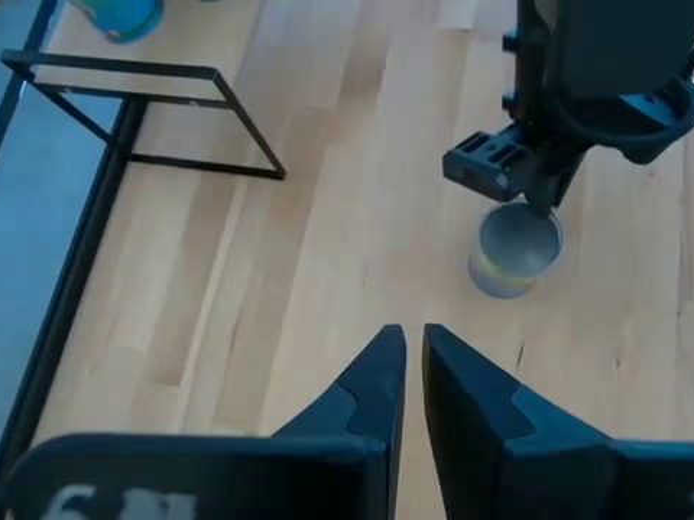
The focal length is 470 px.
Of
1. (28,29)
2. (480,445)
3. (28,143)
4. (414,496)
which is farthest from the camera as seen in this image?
(28,29)

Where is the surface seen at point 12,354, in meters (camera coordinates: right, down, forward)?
(-1.029, 0.292, 1.469)

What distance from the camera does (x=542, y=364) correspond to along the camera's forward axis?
435 millimetres

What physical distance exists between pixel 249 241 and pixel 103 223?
0.594ft

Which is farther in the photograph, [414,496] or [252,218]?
[252,218]

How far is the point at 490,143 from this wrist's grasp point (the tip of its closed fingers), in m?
0.220

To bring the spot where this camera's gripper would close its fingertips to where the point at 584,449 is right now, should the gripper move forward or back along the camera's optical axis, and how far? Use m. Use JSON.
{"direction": "back", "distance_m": 0.069}

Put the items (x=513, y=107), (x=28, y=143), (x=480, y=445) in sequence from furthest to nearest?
1. (x=28, y=143)
2. (x=513, y=107)
3. (x=480, y=445)

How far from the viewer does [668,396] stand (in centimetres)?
40.9

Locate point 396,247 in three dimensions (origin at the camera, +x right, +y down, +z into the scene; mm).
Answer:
(53, -13, 492)

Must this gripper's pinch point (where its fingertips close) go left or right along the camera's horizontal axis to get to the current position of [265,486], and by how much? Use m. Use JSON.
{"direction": "left", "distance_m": 0.021}

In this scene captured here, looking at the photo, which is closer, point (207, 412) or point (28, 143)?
point (207, 412)

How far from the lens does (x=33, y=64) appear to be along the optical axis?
1.344 feet

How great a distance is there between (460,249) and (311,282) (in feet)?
0.523

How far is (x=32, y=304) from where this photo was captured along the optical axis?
1506 millimetres

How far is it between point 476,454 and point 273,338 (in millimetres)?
435

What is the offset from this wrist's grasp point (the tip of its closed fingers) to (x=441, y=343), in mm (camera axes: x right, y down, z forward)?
(4, -3, -15)

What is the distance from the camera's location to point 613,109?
10.04 inches

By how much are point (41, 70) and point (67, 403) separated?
0.334 meters

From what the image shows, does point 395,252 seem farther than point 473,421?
Yes

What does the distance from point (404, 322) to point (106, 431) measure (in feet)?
1.081

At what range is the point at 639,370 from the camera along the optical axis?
41.9cm

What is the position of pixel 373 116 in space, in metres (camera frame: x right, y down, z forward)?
(0.031, -0.165, 0.538)

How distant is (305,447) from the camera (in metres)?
0.035

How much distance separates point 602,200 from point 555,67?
30.1 centimetres

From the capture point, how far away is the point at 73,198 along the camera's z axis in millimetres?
1591

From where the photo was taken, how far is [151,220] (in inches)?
21.70
